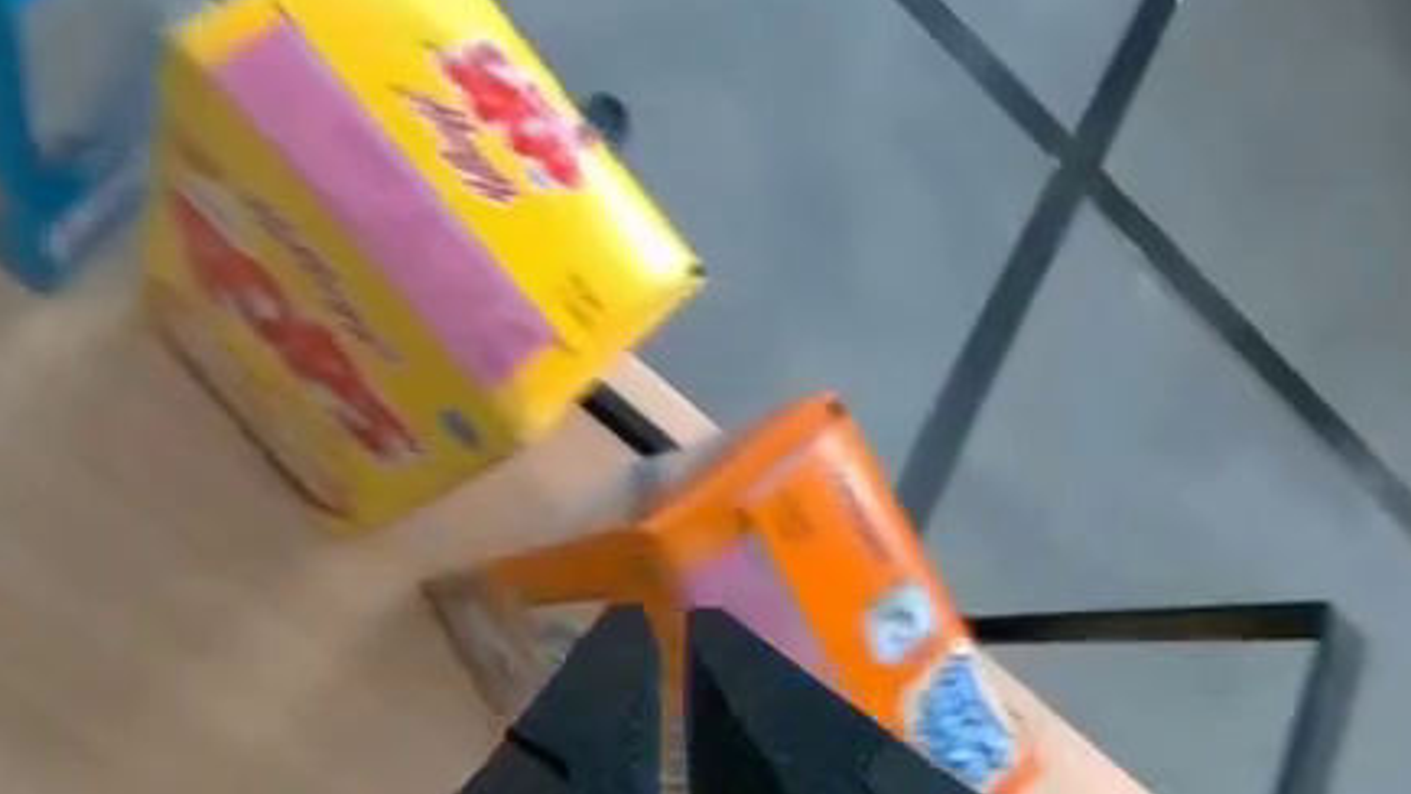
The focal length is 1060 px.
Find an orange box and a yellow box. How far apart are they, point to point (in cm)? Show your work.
Orange box: pixel (833, 606), depth ≈ 15.4 cm
Yellow box: pixel (411, 209), depth ≈ 14.1 cm
Offset across the image ≈ 8.1 cm
Depth offset = 15.4 − 14.1 = 1.3 cm
Straight-line distance = √(offset across the image² + depth offset²) = √(8.1² + 1.3²) = 8.2 cm
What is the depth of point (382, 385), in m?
0.169
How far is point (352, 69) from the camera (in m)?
0.141
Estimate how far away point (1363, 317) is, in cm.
202.7
